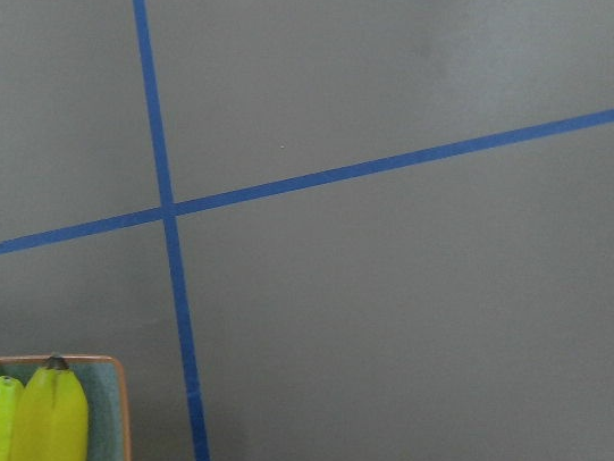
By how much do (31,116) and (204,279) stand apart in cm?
20.4

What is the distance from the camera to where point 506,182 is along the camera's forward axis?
15.78 inches

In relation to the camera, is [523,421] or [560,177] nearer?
[523,421]

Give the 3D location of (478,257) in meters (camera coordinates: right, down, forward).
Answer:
(0.124, 0.019, 0.387)

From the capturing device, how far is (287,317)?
38.0 cm

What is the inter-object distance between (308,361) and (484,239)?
15.6 centimetres

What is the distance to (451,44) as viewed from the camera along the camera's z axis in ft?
1.415

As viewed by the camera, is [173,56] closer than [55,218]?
No

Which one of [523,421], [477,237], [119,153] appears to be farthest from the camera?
[119,153]

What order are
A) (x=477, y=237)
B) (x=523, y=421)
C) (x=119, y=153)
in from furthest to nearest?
(x=119, y=153)
(x=477, y=237)
(x=523, y=421)

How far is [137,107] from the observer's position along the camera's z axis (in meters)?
0.426

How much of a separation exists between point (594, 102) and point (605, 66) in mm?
33

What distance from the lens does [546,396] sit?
361 mm

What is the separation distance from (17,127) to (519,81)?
0.405m

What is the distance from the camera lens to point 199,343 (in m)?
0.377

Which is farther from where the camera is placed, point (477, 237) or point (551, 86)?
point (551, 86)

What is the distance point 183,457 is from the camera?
14.06 inches

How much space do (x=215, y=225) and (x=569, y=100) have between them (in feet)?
0.949

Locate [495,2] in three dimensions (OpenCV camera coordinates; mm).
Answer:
(154, -186, 440)

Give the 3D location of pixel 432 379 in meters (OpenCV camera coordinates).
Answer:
(0.087, 0.103, 0.366)

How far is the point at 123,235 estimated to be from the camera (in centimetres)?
39.9

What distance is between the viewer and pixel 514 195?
398 mm

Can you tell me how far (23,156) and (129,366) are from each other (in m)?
0.193
